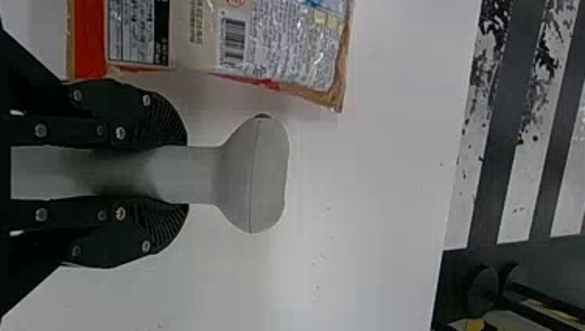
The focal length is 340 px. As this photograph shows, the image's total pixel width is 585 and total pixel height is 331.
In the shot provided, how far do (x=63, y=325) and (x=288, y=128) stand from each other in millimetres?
236

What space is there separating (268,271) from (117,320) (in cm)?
13.4

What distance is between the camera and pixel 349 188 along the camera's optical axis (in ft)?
1.203

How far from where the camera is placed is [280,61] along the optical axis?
0.815 feet

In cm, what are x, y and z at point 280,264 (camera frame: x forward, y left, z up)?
(33.5, 1.2, -9.9)

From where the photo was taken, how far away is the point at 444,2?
0.402 m

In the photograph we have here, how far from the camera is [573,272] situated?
279.9 centimetres

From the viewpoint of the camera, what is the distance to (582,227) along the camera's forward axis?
2747 mm

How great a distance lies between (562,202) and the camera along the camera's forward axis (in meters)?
2.467

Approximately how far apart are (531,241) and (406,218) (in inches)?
96.28

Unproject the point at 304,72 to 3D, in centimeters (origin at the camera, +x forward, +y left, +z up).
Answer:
(26.5, -0.9, 7.3)

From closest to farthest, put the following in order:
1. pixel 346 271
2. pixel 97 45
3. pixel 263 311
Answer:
pixel 97 45
pixel 263 311
pixel 346 271

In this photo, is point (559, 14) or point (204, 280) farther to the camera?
point (559, 14)

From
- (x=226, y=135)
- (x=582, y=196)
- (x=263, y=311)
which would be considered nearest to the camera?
(x=226, y=135)

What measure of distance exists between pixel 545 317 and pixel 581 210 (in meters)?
1.449

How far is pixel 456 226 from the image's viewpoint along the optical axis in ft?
5.916

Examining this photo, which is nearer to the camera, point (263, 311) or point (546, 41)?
point (263, 311)

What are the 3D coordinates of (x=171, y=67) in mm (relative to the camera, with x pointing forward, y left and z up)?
(211, 75, 61)

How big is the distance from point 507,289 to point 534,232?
18.09 inches

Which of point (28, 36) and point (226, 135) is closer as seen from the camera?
point (28, 36)

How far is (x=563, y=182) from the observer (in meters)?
2.423

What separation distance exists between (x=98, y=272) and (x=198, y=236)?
0.077 m

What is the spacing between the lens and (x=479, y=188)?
1868 millimetres
